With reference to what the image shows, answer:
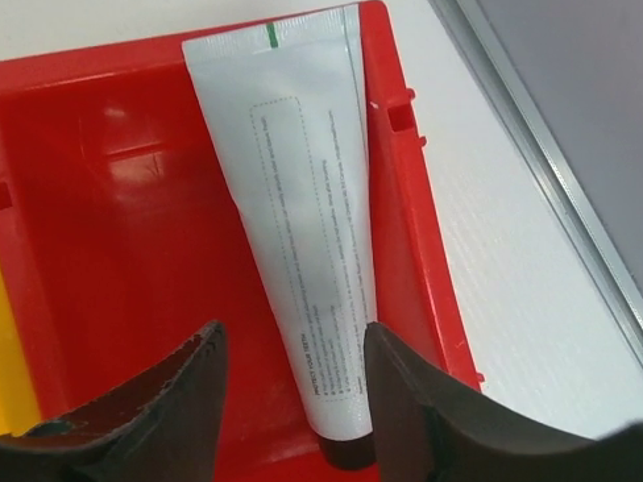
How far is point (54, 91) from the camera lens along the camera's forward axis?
0.456 feet

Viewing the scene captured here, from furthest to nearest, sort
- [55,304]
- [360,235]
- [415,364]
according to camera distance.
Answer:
1. [360,235]
2. [55,304]
3. [415,364]

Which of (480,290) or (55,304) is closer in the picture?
(55,304)

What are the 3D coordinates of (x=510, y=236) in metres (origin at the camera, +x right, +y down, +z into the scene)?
(0.088, -0.002, 0.243)

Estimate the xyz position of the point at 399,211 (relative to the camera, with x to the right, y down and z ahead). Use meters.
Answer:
(0.023, -0.009, 0.154)

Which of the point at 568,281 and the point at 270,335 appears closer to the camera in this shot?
the point at 270,335

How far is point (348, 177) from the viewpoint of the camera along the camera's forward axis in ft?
0.52

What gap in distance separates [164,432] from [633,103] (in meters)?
0.24

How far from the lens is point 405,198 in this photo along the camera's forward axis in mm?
153

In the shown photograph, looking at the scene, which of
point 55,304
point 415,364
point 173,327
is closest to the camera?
point 415,364

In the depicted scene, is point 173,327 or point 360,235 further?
point 173,327

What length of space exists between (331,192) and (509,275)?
0.12 meters

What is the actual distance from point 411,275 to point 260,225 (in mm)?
49

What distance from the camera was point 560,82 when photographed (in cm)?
25.6

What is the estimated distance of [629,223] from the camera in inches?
10.03

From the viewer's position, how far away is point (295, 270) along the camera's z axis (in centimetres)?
16.6

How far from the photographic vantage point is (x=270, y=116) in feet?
0.49

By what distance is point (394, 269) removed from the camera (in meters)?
0.16

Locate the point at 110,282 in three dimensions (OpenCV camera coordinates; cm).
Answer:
(-8.7, 1.7, 20.6)

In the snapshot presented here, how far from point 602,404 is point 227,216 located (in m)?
0.20

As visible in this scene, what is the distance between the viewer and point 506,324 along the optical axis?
239mm

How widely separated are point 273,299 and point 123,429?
0.340ft

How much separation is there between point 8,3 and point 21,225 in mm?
132
